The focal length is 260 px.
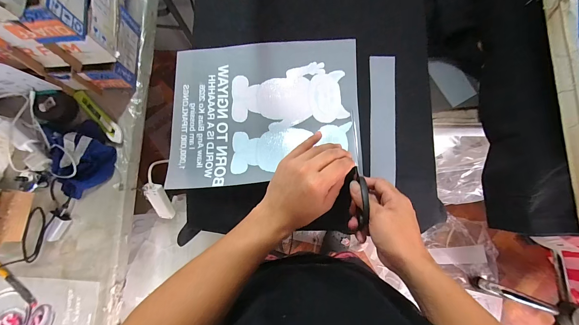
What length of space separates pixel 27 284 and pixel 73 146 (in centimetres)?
29.8

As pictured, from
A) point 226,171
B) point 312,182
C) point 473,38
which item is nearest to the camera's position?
point 312,182

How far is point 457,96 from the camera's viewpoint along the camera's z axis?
0.516m

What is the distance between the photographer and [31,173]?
1.751 ft

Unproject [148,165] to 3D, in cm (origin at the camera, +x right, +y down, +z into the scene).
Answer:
(-35.1, 0.6, 64.6)

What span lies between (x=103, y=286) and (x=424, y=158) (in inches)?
25.67

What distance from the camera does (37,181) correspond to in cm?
54.0

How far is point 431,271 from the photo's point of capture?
0.283 meters

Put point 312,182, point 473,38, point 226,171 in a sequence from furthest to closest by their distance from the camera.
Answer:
point 473,38, point 226,171, point 312,182

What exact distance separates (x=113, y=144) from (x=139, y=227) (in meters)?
0.296

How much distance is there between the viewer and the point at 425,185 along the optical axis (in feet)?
1.356

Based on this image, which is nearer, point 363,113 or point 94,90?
point 363,113

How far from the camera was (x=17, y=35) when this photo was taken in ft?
1.303

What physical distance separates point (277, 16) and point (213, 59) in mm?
142

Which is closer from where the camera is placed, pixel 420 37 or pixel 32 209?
pixel 420 37

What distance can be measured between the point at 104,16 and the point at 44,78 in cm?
18.3

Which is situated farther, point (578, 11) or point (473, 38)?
point (473, 38)

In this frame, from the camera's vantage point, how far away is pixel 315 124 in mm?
423

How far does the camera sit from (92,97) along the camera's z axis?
58.0cm

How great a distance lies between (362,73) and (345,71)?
28mm

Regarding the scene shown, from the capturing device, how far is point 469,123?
510mm

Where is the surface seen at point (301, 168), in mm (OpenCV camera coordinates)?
(14, 7, 306)

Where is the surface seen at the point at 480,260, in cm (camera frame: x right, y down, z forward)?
(91.7, 46.9, 124.2)
